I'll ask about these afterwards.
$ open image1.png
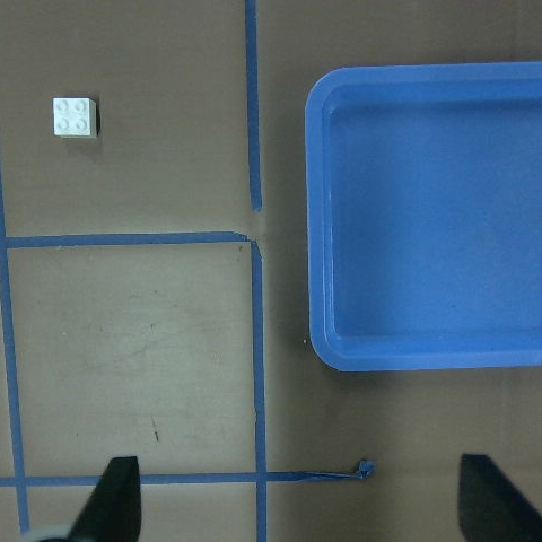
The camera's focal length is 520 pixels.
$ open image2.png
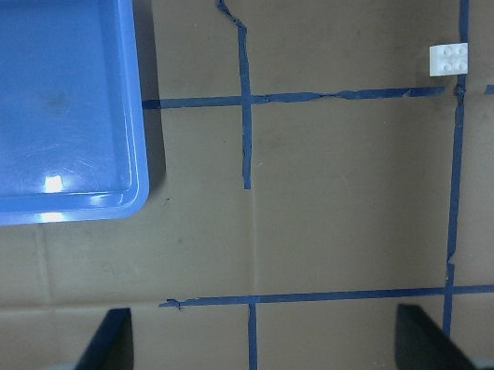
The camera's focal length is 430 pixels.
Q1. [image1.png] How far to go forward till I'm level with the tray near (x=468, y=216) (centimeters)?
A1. 34.0 cm in the pointing direction.

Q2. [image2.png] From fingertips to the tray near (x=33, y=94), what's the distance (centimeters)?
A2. Something like 41.2 cm.

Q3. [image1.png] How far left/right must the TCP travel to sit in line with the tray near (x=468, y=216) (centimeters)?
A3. Something like 17.7 cm to the right.

